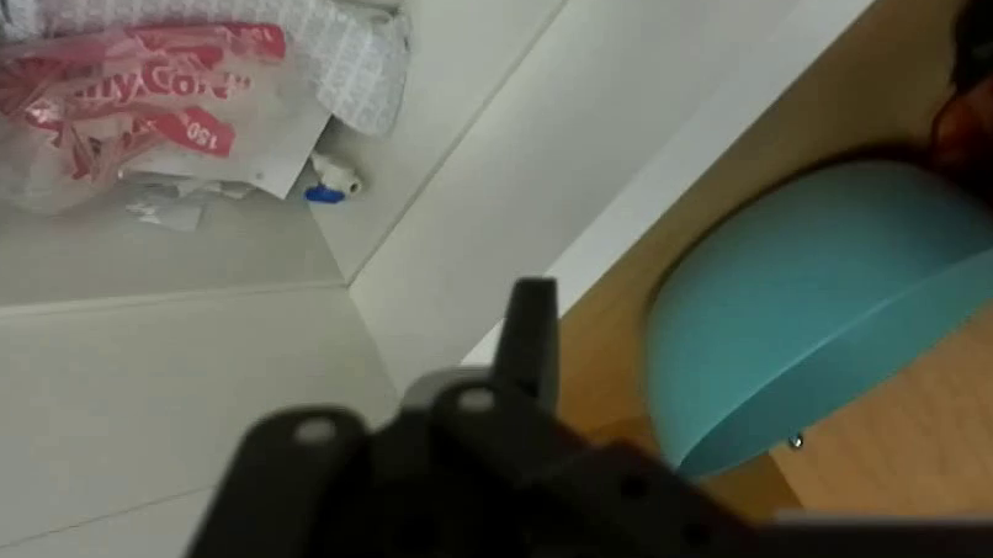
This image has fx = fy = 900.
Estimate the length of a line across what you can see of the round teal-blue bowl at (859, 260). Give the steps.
True span ≈ 14.2 cm
Opposite edges: (647, 397), (969, 197)
Span in pixels = √((969 - 647)² + (397 - 197)²) = 379 px
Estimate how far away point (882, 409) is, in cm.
55.2
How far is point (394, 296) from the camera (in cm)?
92.8
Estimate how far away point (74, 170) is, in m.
0.644
